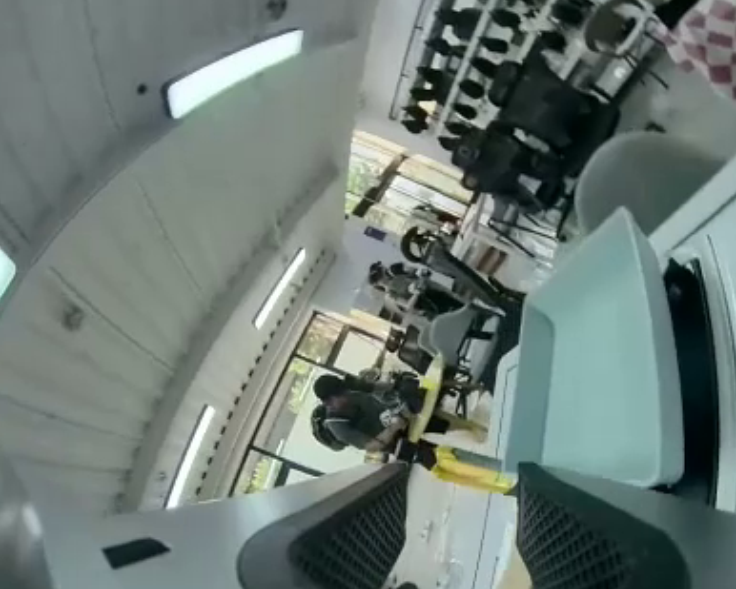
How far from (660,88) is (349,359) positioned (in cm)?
523.6

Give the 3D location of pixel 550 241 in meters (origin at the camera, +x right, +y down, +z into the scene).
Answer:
(1.681, -0.555, 2.337)

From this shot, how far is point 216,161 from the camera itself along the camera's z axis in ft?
7.501

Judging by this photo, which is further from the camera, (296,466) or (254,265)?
(296,466)

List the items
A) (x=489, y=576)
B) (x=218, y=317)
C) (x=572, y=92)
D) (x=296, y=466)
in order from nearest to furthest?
(x=489, y=576)
(x=572, y=92)
(x=218, y=317)
(x=296, y=466)

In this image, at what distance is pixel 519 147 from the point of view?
1676 millimetres

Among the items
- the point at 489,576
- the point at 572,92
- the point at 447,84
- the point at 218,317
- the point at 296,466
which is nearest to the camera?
the point at 489,576

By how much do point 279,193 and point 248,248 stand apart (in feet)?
2.398

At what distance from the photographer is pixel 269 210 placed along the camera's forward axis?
3.446 meters

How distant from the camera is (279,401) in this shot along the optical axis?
453.1 cm

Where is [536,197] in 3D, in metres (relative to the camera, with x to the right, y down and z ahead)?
(1.182, -0.753, 1.812)

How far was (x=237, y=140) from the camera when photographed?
2384 millimetres

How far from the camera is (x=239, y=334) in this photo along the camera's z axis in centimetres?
372.8

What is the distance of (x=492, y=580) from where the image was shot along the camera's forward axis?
12.00 inches

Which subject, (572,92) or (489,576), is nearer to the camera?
(489,576)

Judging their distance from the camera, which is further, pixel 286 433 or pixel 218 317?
pixel 286 433

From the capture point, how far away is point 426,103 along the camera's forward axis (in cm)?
275.3

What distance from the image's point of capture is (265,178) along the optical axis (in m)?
3.086

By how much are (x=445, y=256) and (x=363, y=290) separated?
12.661ft

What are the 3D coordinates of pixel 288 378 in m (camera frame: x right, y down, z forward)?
(-1.323, 1.327, 4.694)

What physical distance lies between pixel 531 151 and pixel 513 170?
18.7 cm

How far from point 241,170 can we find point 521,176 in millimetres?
2411

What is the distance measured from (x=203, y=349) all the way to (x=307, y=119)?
105.48 inches
